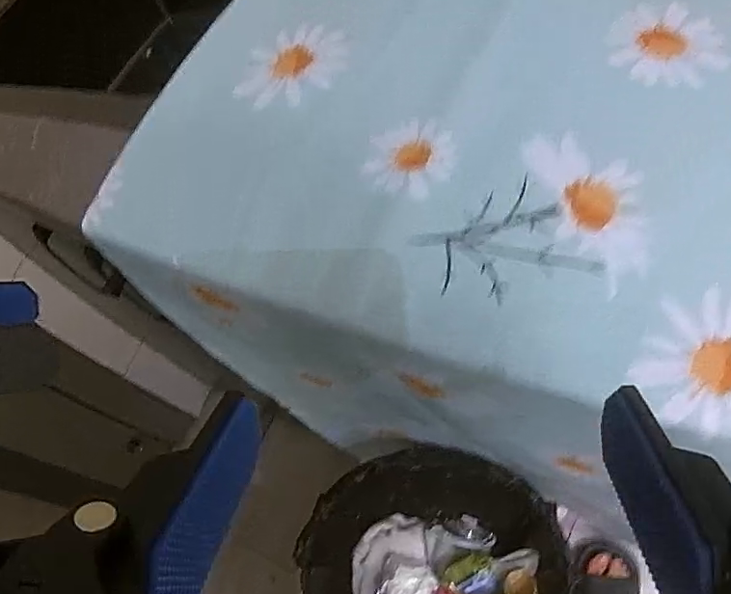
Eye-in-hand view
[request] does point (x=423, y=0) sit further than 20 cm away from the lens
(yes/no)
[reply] yes
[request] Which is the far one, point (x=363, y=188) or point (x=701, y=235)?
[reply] point (x=363, y=188)
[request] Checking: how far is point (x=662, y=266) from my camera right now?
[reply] ~18.4 cm
